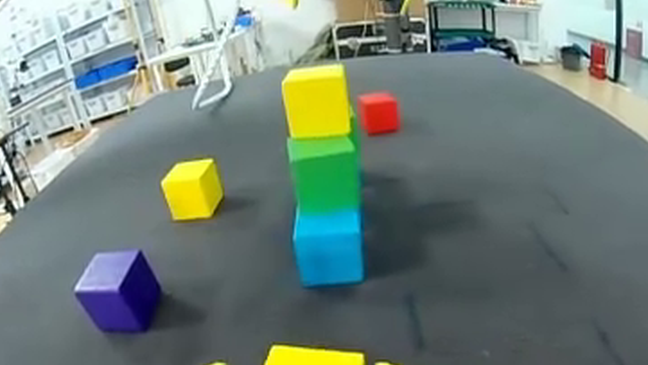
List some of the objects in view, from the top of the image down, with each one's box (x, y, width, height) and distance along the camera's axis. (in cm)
1. red cube: [359, 92, 41, 43], 32.3 cm
2. green cube: [287, 137, 74, 77], 16.7 cm
3. blue cube: [293, 209, 71, 79], 17.3 cm
4. purple cube: [75, 250, 87, 83], 15.5 cm

